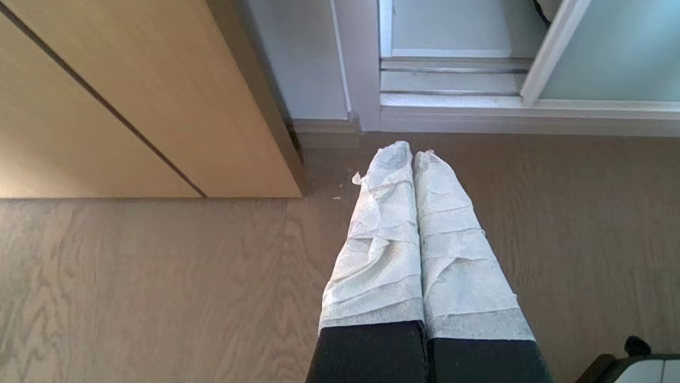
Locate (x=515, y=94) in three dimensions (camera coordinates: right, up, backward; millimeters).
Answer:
(280, 155, -751)

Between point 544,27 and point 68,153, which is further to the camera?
point 544,27

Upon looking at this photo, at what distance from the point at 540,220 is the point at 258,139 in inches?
18.20

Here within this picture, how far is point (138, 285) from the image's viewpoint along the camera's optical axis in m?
0.77

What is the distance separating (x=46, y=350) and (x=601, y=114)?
93.5cm

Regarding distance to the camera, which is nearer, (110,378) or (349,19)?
(349,19)

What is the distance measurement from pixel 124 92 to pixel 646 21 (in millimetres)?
594

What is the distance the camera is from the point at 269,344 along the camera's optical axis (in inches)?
28.52

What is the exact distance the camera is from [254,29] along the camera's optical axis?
558mm

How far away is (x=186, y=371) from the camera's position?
2.370 ft

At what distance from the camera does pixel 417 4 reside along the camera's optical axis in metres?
0.82

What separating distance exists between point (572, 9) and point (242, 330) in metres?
0.62

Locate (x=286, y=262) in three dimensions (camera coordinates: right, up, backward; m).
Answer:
(-0.082, -0.111, -0.762)

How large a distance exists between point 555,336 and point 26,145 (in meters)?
0.76

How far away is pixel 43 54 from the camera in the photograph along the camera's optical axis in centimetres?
42.8

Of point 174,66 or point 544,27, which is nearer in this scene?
point 174,66

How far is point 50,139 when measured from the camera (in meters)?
0.60

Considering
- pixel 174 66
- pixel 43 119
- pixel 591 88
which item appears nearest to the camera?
pixel 174 66

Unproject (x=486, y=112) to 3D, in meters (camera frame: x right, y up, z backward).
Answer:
(0.236, 0.127, -0.760)

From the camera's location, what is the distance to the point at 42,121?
0.55 metres

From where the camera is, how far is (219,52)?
41.3 cm

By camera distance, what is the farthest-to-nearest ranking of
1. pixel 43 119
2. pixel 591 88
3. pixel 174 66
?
pixel 591 88
pixel 43 119
pixel 174 66

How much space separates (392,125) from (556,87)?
0.859 feet
